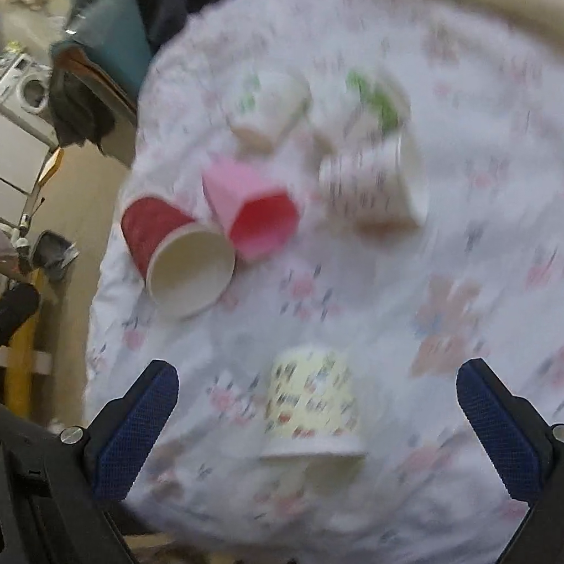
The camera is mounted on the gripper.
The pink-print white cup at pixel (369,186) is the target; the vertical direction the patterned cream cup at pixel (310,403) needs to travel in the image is up.
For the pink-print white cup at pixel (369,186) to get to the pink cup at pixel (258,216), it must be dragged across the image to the left.
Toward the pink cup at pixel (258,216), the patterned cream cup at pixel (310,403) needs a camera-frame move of 0.043 meters to the left, 0.120 meters up and 0.082 meters forward.
